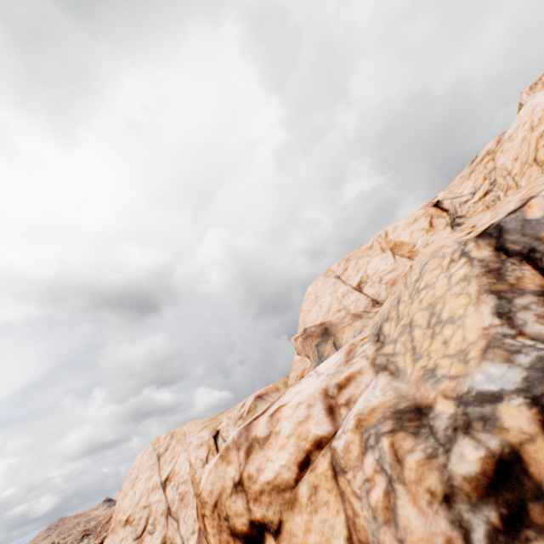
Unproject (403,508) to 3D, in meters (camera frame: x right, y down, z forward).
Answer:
(3.84, 6.92, 7.95)

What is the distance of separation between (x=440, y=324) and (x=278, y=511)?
994cm

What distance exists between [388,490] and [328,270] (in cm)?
3545

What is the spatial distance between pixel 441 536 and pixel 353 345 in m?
8.34

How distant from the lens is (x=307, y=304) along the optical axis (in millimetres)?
40469

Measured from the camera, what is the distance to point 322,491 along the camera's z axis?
10094 mm

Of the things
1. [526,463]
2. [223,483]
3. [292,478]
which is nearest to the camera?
[526,463]

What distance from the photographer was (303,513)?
10383 millimetres

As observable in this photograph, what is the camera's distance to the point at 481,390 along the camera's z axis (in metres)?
7.78

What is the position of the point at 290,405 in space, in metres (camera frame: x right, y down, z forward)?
(0.87, 6.30, 12.88)

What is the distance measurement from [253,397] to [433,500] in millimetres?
27339

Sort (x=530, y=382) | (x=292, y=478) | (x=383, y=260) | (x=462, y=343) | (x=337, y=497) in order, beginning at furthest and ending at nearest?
(x=383, y=260), (x=292, y=478), (x=337, y=497), (x=462, y=343), (x=530, y=382)

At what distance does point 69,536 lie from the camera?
72812 mm

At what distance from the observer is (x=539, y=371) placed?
22.8 feet

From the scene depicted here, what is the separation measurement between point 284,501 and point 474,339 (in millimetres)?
9672

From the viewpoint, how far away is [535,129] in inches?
645

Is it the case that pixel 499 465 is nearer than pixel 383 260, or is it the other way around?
pixel 499 465

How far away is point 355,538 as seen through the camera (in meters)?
8.86

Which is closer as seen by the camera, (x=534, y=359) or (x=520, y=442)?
(x=520, y=442)

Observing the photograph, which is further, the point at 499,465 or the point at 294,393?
the point at 294,393

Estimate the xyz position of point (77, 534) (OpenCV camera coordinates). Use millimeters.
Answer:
(-51948, 70136, 72750)

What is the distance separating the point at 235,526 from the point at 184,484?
30.2 meters

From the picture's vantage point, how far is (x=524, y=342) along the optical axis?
766cm
